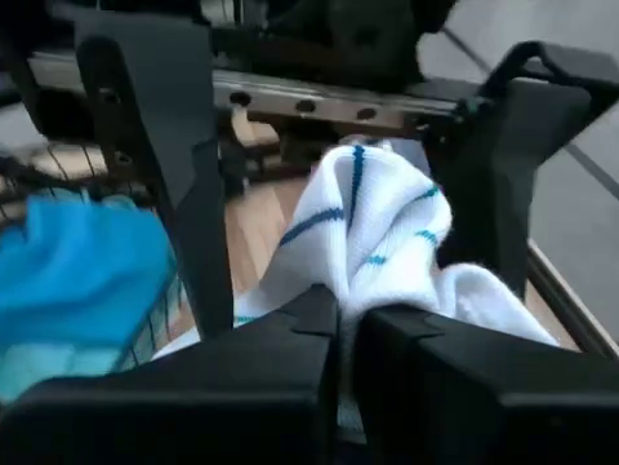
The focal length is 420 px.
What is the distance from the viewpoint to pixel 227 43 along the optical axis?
0.403 feet

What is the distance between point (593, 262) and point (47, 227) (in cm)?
191.2

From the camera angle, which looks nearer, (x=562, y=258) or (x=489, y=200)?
(x=489, y=200)

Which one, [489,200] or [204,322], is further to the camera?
[489,200]

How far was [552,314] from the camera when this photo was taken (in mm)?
511

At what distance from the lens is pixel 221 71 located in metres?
0.128

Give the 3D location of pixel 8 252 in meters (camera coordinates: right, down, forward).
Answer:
(-0.277, 0.018, 0.376)

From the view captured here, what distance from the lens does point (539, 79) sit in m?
0.131

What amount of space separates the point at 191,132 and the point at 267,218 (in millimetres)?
480

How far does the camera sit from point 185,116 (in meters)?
0.107

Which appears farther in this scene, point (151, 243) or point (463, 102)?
point (151, 243)

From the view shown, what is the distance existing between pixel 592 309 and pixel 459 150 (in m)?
1.763

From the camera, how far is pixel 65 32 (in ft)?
0.353

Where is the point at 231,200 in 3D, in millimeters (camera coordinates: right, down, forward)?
(-113, -45, 605)

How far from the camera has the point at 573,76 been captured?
0.430ft

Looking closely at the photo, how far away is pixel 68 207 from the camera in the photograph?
45.0cm

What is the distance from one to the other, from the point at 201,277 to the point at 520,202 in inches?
3.88

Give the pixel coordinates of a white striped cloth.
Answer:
(372, 220)
